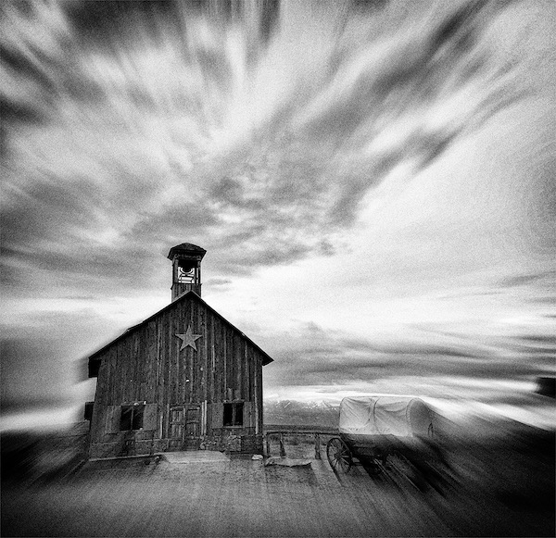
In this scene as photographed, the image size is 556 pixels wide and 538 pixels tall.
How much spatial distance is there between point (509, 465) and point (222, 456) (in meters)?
13.1

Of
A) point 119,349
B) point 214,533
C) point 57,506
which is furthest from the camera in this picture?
point 119,349

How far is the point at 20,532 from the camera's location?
11.0 meters

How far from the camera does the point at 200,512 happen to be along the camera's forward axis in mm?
12766

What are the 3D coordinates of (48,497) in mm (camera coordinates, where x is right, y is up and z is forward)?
(-8517, -8500, 14391)

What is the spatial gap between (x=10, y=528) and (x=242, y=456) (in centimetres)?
1166

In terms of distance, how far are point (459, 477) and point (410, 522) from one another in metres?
5.29

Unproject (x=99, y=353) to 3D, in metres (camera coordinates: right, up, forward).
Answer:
(-9.52, -4.50, 20.67)

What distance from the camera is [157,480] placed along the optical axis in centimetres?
1636

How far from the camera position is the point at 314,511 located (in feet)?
43.2

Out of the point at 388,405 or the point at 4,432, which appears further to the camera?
the point at 4,432

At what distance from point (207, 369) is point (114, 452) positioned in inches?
244

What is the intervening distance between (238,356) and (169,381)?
165 inches

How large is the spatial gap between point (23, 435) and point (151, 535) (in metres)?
34.0

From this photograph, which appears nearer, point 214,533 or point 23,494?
point 214,533

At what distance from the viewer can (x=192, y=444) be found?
21250 mm

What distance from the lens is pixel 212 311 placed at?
76.9ft

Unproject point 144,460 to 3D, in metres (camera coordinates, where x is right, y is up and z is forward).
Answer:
(-6.67, -9.56, 19.31)

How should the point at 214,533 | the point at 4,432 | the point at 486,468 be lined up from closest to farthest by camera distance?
1. the point at 214,533
2. the point at 486,468
3. the point at 4,432

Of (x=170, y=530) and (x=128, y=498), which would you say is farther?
(x=128, y=498)

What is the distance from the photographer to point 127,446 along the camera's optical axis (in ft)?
66.2

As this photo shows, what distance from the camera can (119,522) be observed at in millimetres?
11820

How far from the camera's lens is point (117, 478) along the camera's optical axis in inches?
666
